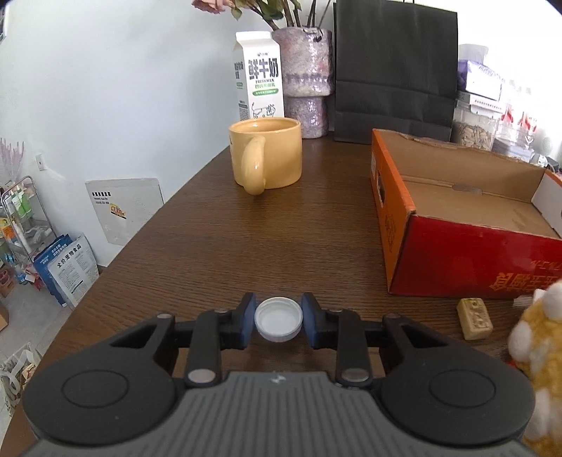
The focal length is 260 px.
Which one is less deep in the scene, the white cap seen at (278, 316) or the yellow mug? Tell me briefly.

The white cap is the nearer one.

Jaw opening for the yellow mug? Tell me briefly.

About 9 centimeters across.

